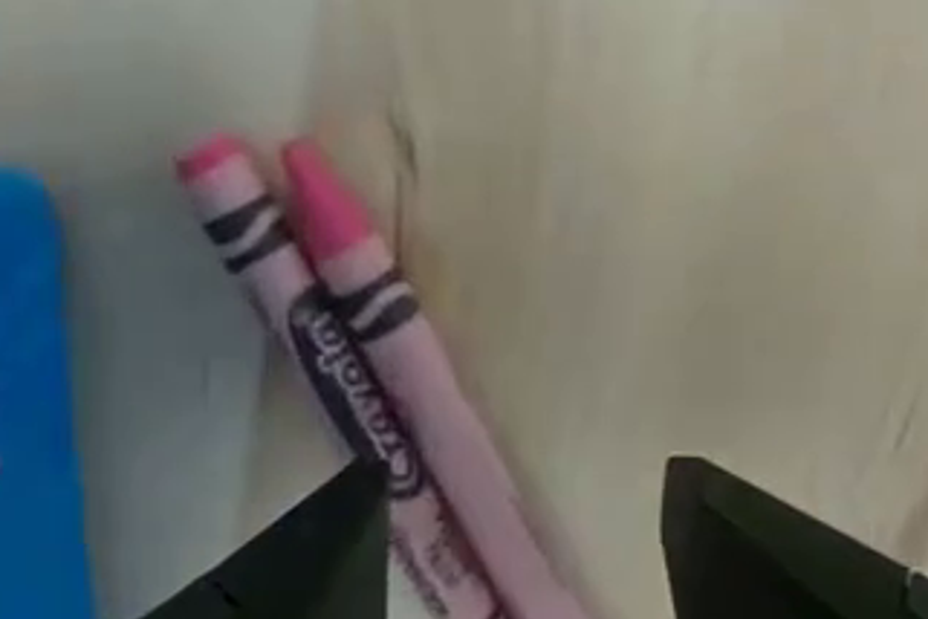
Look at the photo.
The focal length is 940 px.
After swapping the magenta crayon @ (238, 212) with the pink crayon @ (380, 308), is the magenta crayon @ (238, 212) on the left or right side of the pink crayon @ (380, 308), as seen by the camera? -> Right.
Seen from the camera, does reaching the pink crayon @ (380, 308) from its right put the hand between the magenta crayon @ (238, 212) and the pink crayon @ (380, 308)? -> No.
